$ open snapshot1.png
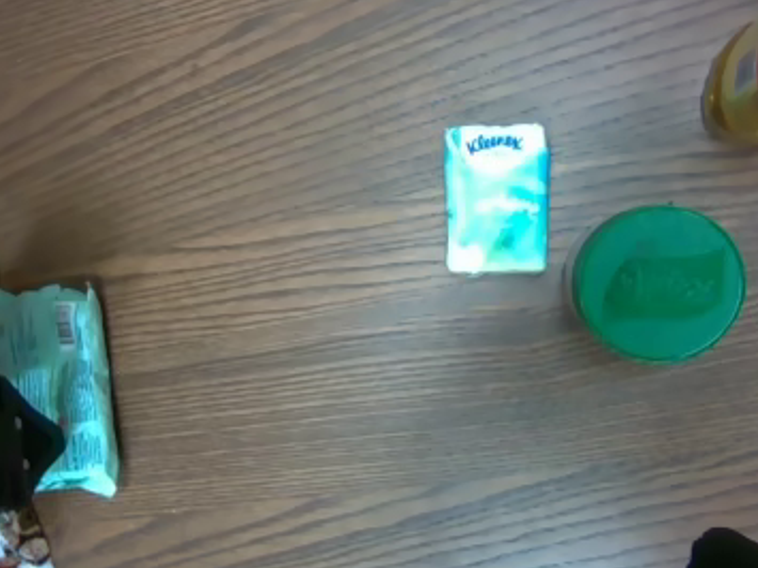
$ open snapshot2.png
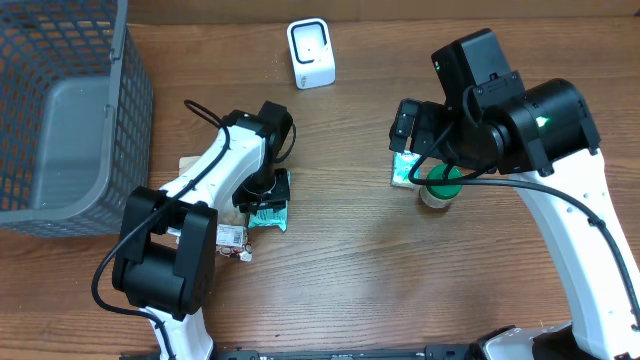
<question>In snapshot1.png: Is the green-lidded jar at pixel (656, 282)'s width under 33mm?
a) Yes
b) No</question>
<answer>b)</answer>
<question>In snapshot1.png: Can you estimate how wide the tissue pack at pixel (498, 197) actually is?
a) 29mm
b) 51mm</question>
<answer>b)</answer>
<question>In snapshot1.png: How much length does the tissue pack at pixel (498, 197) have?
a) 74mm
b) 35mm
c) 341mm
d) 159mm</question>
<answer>a)</answer>
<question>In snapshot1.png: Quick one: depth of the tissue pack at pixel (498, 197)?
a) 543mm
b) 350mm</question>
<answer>b)</answer>
